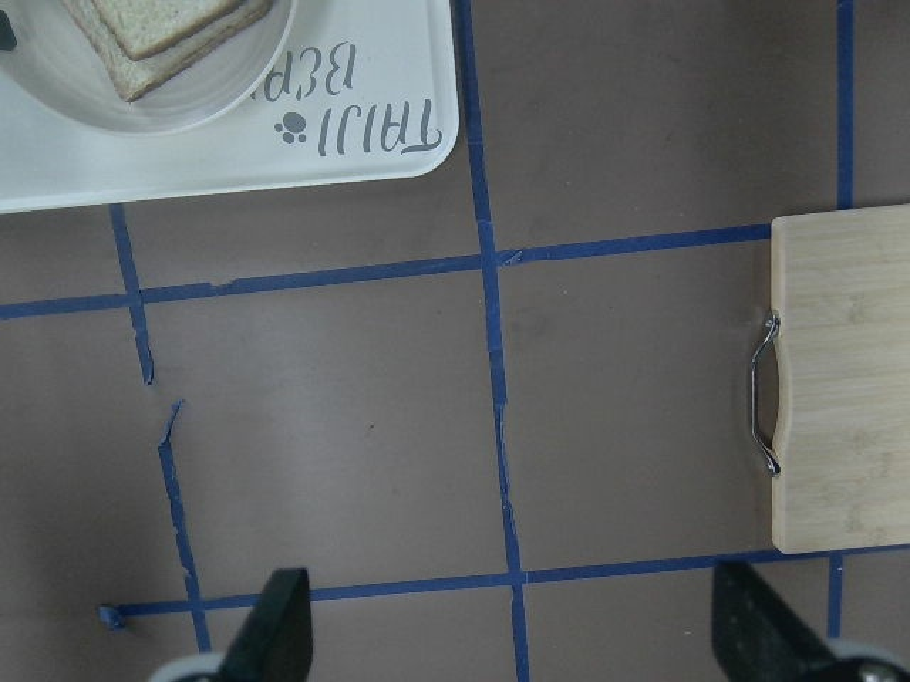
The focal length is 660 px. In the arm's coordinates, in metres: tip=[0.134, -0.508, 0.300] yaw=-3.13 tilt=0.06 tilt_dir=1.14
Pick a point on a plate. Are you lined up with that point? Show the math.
Plate: pixel (54, 64)
Going straight down, the gripper lands at: (488, 359)
Error right in the picture ≈ -0.276 m
Error up in the picture ≈ 0.199 m
Picture right, in the arm's axes = (cos(yaw), sin(yaw)) = (cos(-3.13), sin(-3.13)) = (-1.000, -0.012)
Picture up, in the arm's axes = (-sin(yaw), cos(yaw)) = (0.012, -1.000)
Move = error right · picture right + error up · picture up = -0.276 · (-1.000, -0.012) + 0.199 · (0.012, -1.000) = (0.278, -0.196) m
New position = tip + move = (0.134, -0.508) + (0.278, -0.196) = (0.412, -0.704) m
Length of the move = √(0.278² + (-0.196)²) = 0.340 m
Lined up (within 0.02 m)? 0.340 ≥ 0.02, so no
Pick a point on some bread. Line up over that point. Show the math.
Bread: pixel (137, 77)
Going straight down, the gripper lands at: (488, 359)
Error right in the picture ≈ -0.212 m
Error up in the picture ≈ 0.184 m
Picture right, in the arm's axes = (cos(yaw), sin(yaw)) = (cos(-3.13), sin(-3.13)) = (-1.000, -0.012)
Picture up, in the arm's axes = (-sin(yaw), cos(yaw)) = (0.012, -1.000)
Move = error right · picture right + error up · picture up = -0.212 · (-1.000, -0.012) + 0.184 · (0.012, -1.000) = (0.214, -0.181) m
New position = tip + move = (0.134, -0.508) + (0.214, -0.181) = (0.348, -0.689) m
Length of the move = √(0.214² + (-0.181)²) = 0.280 m
Lined up before the move (within 0.02 m)? 0.280 ≥ 0.02, so no
